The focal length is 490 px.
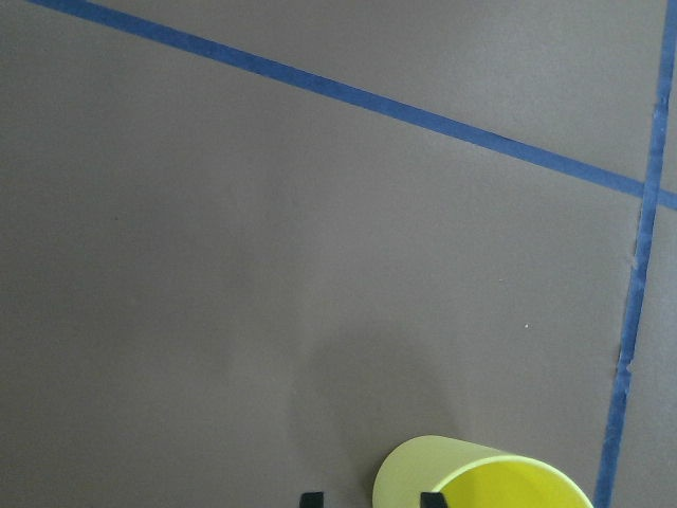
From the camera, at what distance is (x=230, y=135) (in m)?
0.250

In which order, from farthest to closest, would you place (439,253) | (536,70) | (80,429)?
1. (536,70)
2. (439,253)
3. (80,429)

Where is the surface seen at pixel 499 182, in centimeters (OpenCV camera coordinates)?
(8.8, -4.1, 27.0)

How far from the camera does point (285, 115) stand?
0.256 meters

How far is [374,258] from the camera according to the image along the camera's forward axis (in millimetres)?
254

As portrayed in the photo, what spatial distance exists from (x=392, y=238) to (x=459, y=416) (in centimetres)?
9.7

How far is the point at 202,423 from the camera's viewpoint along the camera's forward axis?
231mm

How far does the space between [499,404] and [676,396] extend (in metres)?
0.105

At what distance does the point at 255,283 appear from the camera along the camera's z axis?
9.56 inches

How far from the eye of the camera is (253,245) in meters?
0.245

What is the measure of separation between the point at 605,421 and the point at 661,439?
3.5cm

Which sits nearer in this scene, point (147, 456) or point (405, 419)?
point (147, 456)

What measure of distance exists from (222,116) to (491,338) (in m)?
0.180

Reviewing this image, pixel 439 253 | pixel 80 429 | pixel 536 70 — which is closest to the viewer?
pixel 80 429

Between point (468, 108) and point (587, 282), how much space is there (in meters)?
0.116

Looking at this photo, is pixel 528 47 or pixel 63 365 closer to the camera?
pixel 63 365

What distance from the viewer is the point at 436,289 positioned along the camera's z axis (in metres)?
0.257

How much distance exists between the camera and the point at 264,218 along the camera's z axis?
248 mm

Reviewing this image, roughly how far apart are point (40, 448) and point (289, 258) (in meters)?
0.140

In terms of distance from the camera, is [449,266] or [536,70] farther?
[536,70]

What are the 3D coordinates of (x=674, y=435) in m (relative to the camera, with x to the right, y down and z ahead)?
(0.184, 0.098, 0.268)

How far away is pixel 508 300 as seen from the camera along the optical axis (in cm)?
26.3

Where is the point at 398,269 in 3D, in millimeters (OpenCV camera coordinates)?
(31, 6, 255)
